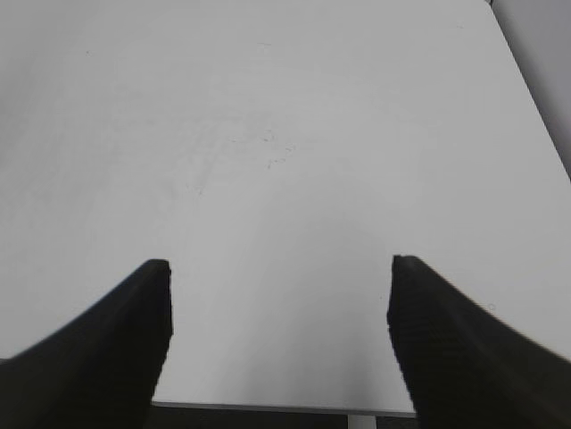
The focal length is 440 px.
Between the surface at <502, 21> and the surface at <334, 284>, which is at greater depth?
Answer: surface at <502, 21>
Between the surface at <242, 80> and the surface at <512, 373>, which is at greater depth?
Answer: surface at <242, 80>
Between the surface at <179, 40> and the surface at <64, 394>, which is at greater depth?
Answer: surface at <179, 40>
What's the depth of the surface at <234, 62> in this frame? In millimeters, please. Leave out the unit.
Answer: 562
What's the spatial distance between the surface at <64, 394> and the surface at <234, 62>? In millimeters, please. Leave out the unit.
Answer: 539
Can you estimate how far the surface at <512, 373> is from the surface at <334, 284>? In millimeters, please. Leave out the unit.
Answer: 319
